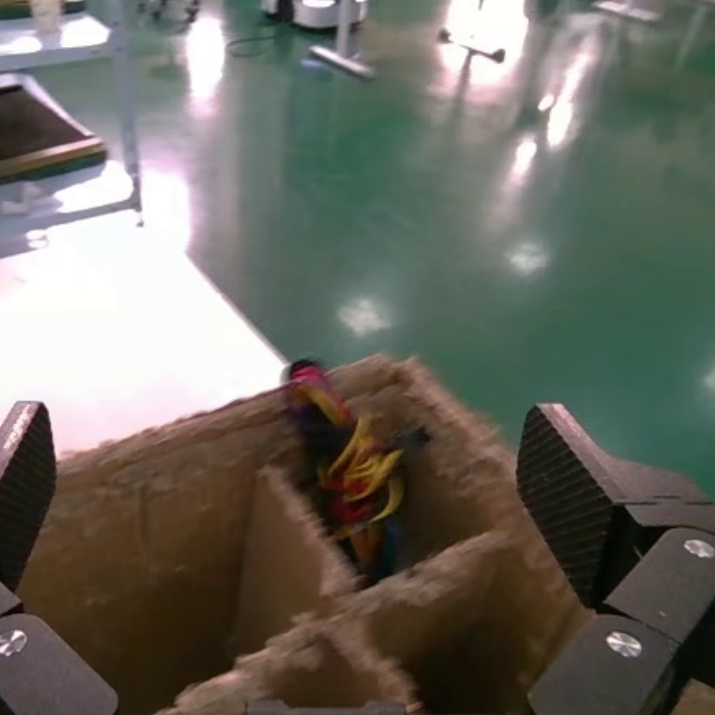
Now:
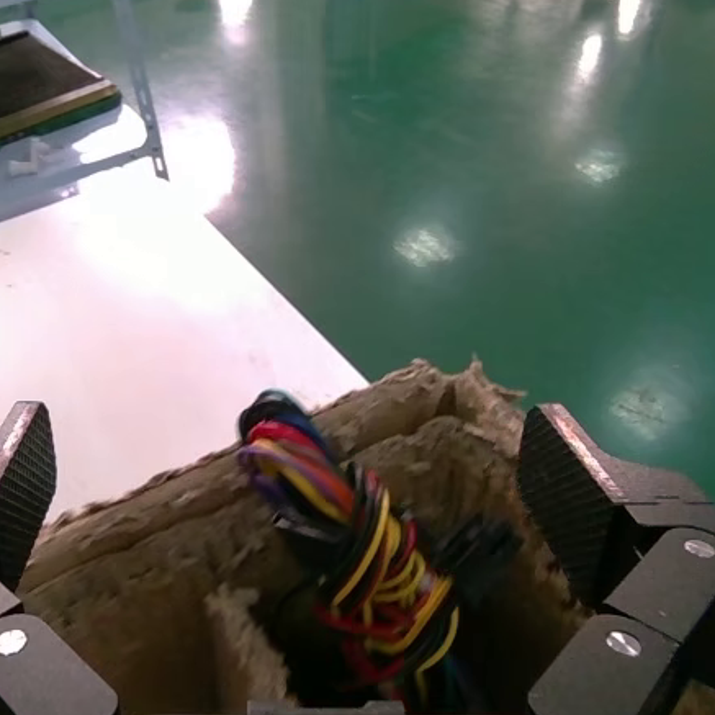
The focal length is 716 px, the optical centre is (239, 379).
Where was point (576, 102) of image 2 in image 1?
[508, 199]
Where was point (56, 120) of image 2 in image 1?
[48, 168]
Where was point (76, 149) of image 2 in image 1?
[59, 197]
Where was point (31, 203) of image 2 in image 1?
[19, 241]
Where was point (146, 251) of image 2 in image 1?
[145, 289]
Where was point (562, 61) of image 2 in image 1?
[497, 162]
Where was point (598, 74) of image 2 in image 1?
[528, 177]
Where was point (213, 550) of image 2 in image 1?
[261, 448]
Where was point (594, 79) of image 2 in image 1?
[525, 181]
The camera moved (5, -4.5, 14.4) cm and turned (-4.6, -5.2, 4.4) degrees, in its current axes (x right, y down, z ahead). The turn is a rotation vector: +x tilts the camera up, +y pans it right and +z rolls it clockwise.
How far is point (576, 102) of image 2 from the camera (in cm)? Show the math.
In image 1: (508, 199)
Lens distortion: small
Without the rotation = (508, 199) rotated by (4.6, 5.2, -4.4) degrees = (575, 104)
Disparity in y = 104 − 102 = 2 px, too small to triangulate
Estimated depth ≈ 233.9 cm
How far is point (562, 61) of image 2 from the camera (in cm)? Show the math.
In image 1: (497, 162)
Lens distortion: small
Without the rotation = (497, 162) rotated by (4.6, 5.2, -4.4) degrees = (561, 65)
Disparity in y = 65 − 61 = 4 px, too small to triangulate
Estimated depth ≈ 255.1 cm
